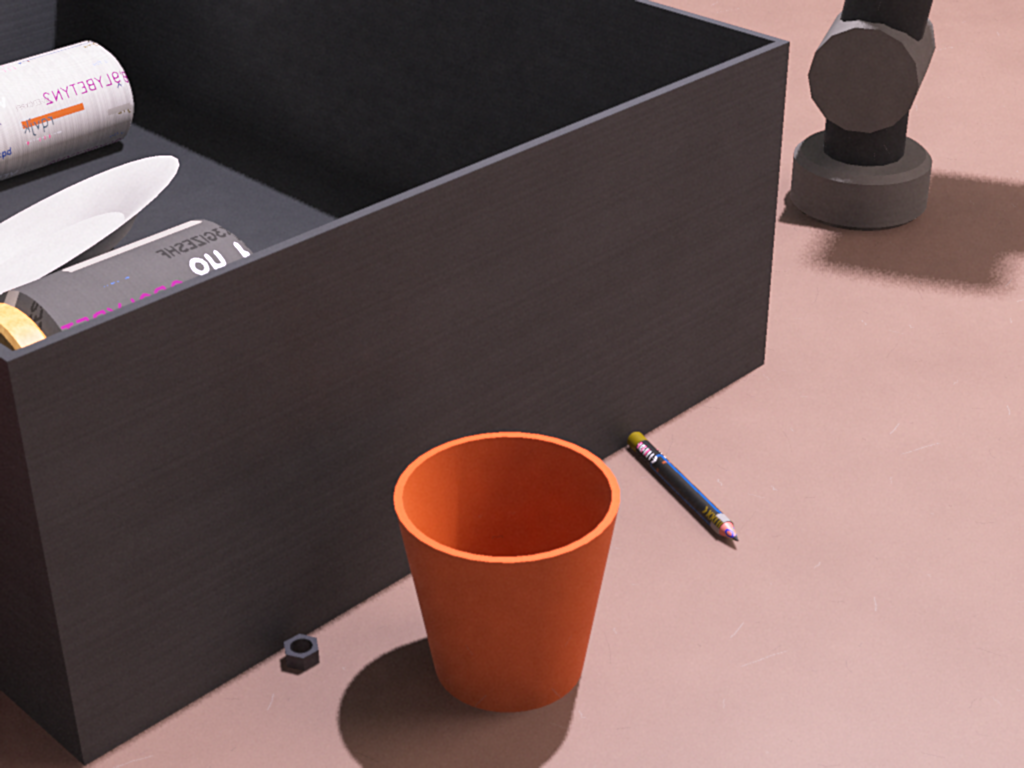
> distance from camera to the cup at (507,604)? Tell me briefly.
Approximately 0.591 meters.
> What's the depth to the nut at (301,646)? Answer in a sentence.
The camera is 0.658 meters from the nut at (301,646).
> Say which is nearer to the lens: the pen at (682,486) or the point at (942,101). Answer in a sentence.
The pen at (682,486) is the nearer one.
